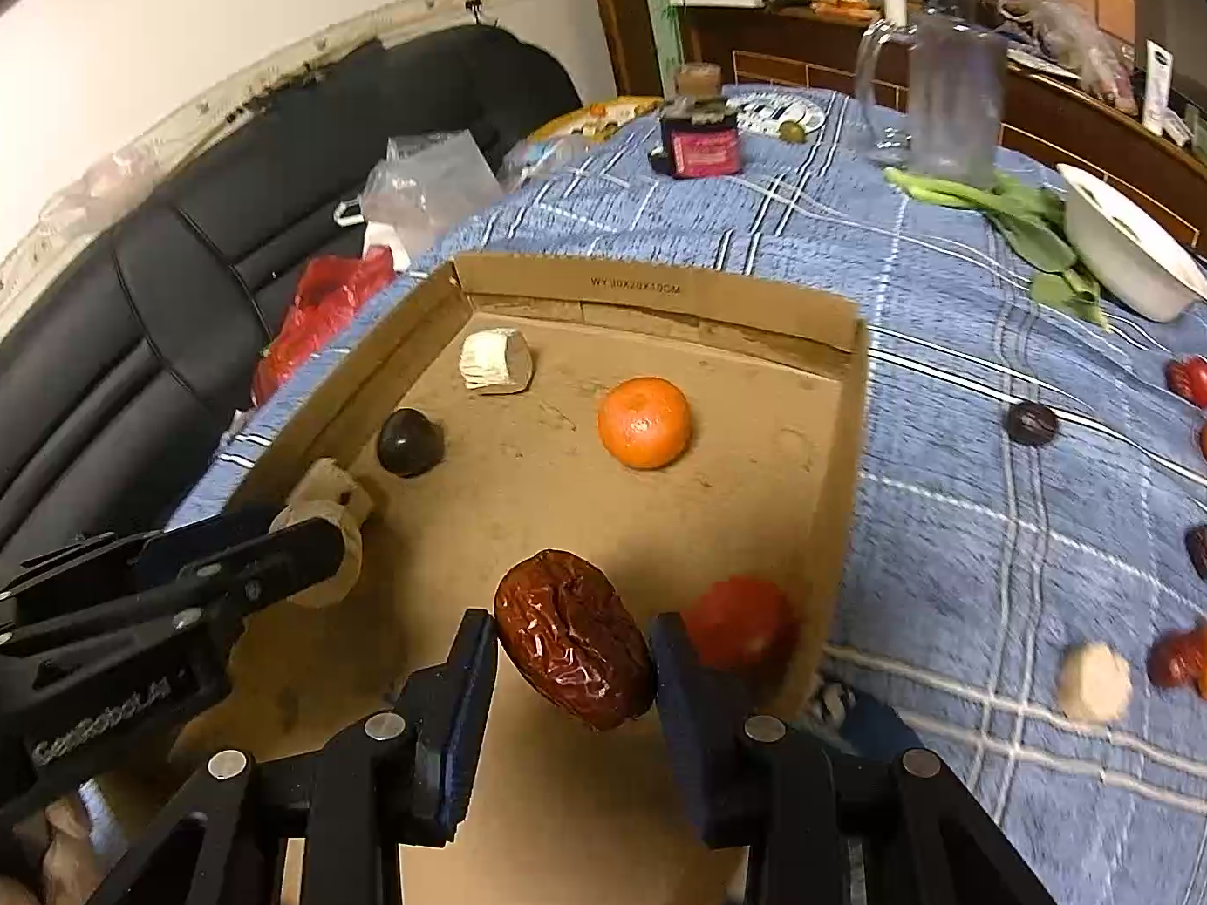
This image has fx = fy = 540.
the wrinkled red date compared to the cardboard box, nearer - The wrinkled red date
the wrinkled red date span across - 27 mm
